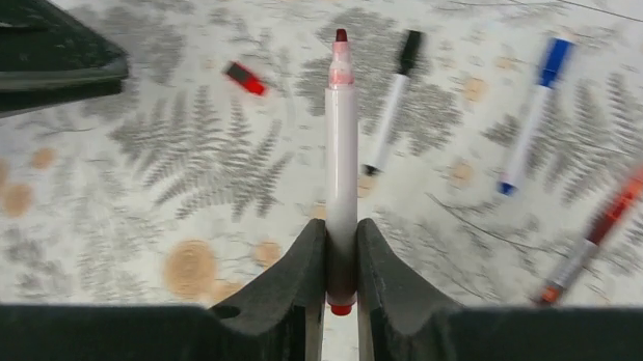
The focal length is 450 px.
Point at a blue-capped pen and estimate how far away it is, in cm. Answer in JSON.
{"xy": [560, 47], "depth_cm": 27.6}
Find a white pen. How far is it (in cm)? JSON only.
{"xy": [373, 168], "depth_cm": 28.8}
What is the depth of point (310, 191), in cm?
30.1
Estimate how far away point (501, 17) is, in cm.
30.5
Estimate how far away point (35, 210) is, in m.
0.353
